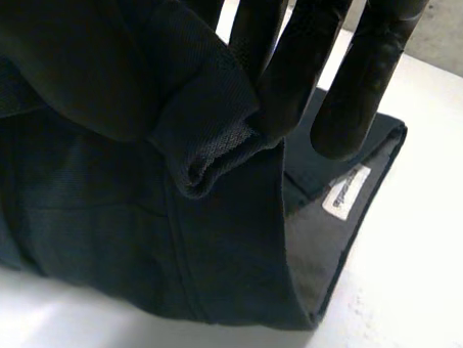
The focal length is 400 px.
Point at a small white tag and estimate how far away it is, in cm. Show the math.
Position in the image: (340, 200)
Opposite edges: (335, 183), (357, 195)
Size in the image = √((357 - 335)² + (195 - 183)²) = 25 px
Real size ≈ 1.6 cm
Distance from the camera = focal length × real size / size in the image = 400 × 1.6 / 25 = 25.6 cm
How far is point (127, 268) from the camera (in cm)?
15.8
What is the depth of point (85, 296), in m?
0.167
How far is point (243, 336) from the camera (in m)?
0.170
